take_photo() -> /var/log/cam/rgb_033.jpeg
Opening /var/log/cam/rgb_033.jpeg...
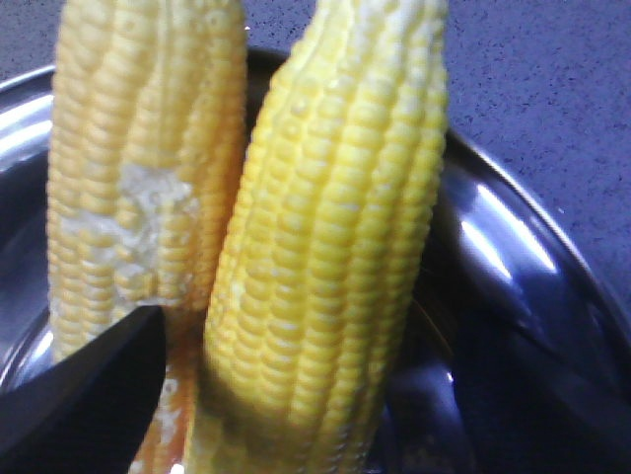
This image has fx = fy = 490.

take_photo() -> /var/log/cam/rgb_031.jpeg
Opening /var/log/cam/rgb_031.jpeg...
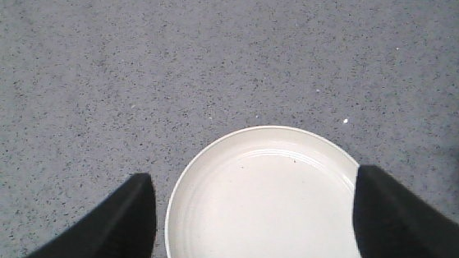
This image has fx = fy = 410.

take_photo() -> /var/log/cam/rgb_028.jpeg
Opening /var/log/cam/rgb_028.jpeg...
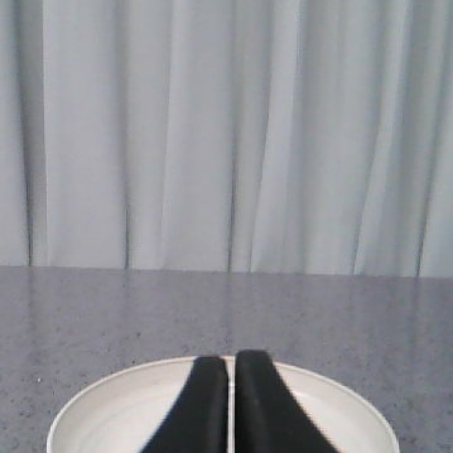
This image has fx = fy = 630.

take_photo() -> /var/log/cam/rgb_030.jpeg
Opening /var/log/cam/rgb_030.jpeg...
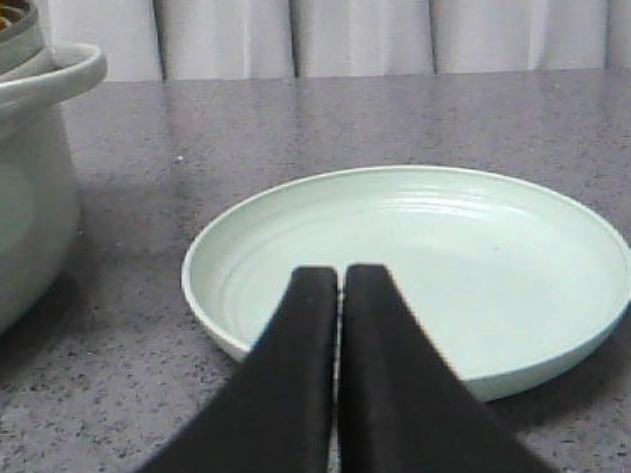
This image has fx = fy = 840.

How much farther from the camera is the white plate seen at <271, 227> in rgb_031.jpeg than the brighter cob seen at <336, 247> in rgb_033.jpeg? 0.280 m
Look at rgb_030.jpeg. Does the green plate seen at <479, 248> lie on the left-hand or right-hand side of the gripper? right
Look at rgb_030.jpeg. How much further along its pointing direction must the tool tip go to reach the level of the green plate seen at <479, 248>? 0.263 m
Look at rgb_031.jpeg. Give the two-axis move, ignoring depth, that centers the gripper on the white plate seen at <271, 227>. 0.019 m right, 0.178 m down
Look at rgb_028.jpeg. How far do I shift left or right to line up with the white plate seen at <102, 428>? 0.074 m left
